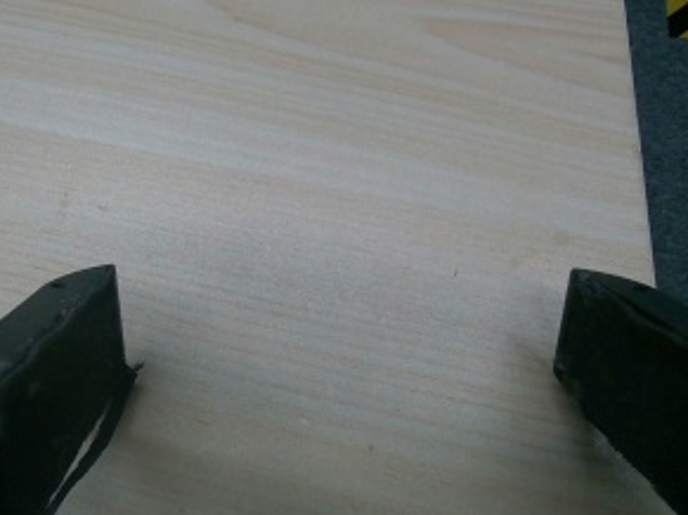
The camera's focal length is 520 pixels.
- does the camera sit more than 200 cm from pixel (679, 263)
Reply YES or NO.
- NO
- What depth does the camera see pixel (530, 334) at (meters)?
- Approximately 0.110 m
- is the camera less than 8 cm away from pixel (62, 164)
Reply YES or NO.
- NO
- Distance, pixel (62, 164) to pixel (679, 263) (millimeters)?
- Approximately 1002 mm
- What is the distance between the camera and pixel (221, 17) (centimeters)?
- Approximately 14.9 cm
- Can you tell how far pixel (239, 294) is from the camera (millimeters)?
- Approximately 108 mm
